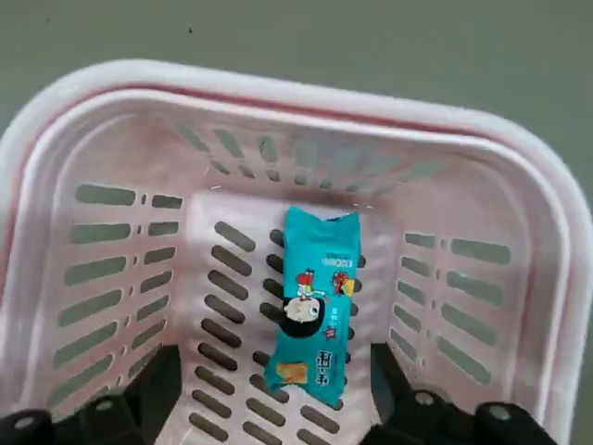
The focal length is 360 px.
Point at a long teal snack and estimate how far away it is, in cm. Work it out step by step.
Location: (317, 306)
Opposite edges: (303, 387), (323, 221)
Size in pixels = sqrt((323 - 303)^2 + (387 - 221)^2) = 167 px
Actual size: about 11.0 cm
Depth = focal length * actual size / size in pixels = 360 * 11.0 / 167 = 23.7 cm
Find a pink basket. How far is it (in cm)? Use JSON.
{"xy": [532, 158], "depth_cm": 11.5}
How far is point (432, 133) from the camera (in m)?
0.12
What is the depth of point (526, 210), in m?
0.13
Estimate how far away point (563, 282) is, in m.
0.12
